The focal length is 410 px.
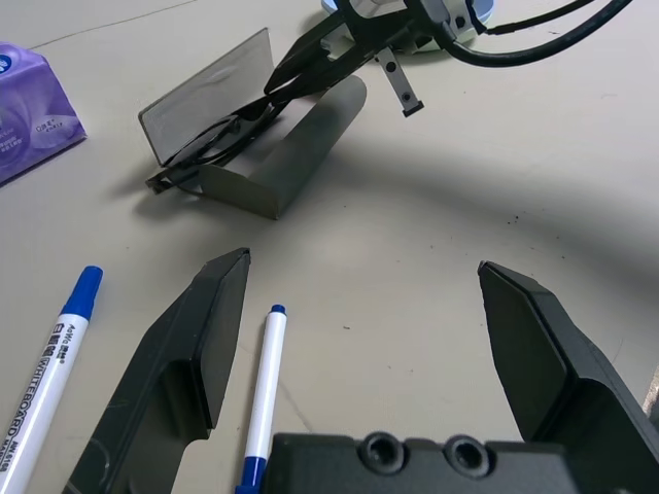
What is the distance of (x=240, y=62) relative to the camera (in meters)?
0.30

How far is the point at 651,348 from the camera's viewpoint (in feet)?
0.66

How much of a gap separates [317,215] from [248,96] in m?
0.13

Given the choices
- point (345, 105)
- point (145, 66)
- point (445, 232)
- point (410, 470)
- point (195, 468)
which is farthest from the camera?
point (145, 66)

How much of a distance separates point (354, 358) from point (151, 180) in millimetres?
180

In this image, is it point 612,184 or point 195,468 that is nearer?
point 195,468

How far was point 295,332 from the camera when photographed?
0.678 feet

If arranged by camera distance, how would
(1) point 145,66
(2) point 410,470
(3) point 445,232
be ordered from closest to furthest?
(2) point 410,470, (3) point 445,232, (1) point 145,66

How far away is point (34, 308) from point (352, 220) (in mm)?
185

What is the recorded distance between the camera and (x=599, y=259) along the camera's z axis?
0.778ft

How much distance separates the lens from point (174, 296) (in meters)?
0.22

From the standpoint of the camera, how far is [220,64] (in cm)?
28.3

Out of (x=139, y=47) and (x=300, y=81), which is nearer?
(x=300, y=81)

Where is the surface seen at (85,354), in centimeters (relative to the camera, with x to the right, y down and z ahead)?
(-11.9, 5.1, 19.8)

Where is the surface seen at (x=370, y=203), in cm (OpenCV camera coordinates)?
(2.9, -3.2, 27.0)

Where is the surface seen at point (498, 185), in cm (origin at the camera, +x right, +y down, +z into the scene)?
(12.0, -4.5, 28.1)

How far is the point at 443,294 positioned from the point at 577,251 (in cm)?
9.2

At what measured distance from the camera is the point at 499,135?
0.32 metres

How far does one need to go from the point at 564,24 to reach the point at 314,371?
49.7 cm

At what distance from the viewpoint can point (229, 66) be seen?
0.29 metres

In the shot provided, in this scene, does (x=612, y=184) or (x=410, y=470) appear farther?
(x=612, y=184)

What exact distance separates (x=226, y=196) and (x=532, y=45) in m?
0.38

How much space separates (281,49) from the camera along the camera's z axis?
1.390 ft
